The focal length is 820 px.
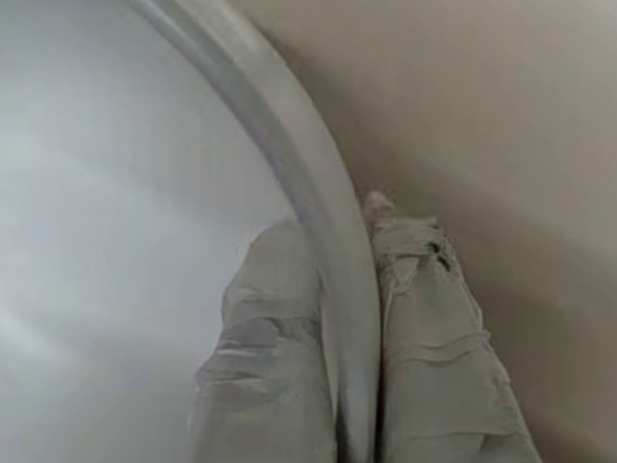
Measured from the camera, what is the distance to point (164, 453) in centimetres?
13.4

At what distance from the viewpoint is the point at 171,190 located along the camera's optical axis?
0.129m

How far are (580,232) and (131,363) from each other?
9.1 centimetres

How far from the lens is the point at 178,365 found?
0.135 metres

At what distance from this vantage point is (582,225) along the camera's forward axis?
0.537 ft

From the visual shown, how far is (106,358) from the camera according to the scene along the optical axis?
134 millimetres

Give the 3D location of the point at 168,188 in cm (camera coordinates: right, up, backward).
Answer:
(-2.2, 0.7, -12.9)

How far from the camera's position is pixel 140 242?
0.429 feet

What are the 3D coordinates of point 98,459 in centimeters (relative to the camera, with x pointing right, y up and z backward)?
(-3.5, -3.8, -13.2)

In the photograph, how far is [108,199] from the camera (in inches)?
5.08

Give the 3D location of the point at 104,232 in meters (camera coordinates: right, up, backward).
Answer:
(-0.033, 0.000, -0.131)

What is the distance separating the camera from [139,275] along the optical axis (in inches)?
5.21

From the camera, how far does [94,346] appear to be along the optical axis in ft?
0.441
